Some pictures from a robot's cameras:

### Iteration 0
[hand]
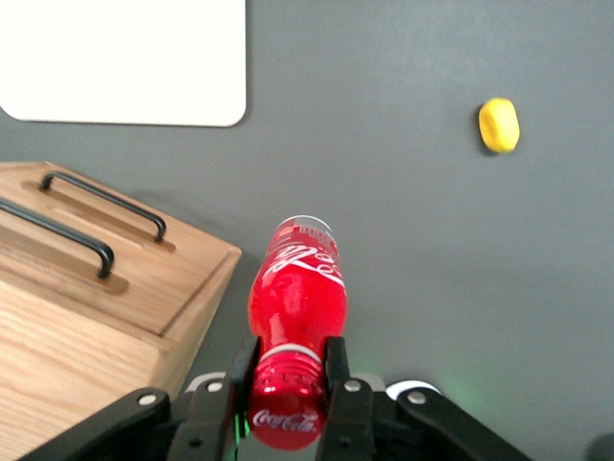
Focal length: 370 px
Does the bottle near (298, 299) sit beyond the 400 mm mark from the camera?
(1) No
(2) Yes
(1) No

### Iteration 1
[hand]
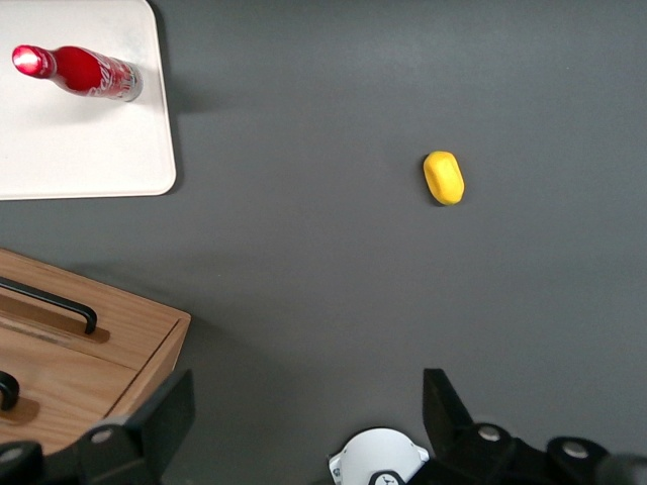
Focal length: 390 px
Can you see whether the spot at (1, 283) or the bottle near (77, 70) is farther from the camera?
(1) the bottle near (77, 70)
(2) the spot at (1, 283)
(2) the spot at (1, 283)
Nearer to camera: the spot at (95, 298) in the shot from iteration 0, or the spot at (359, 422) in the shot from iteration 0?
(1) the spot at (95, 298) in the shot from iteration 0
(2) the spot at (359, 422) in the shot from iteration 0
(2) the spot at (359, 422) in the shot from iteration 0
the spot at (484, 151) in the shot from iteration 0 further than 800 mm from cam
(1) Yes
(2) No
(2) No
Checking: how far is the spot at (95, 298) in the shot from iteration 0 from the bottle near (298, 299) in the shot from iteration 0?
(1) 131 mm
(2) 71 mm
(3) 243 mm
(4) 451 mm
(3) 243 mm
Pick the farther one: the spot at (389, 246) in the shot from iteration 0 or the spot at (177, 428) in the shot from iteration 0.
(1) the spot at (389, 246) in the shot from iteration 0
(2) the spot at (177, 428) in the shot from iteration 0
(1) the spot at (389, 246) in the shot from iteration 0
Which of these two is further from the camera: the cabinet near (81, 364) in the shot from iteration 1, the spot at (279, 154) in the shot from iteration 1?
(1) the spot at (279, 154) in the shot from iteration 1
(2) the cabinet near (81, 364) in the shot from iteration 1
(1) the spot at (279, 154) in the shot from iteration 1
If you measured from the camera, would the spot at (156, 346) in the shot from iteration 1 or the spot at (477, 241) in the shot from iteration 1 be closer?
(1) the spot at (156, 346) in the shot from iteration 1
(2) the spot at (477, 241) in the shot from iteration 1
(1) the spot at (156, 346) in the shot from iteration 1
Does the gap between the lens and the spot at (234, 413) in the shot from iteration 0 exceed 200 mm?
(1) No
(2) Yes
(1) No
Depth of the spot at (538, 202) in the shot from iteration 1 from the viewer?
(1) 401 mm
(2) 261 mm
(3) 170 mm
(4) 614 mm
(4) 614 mm
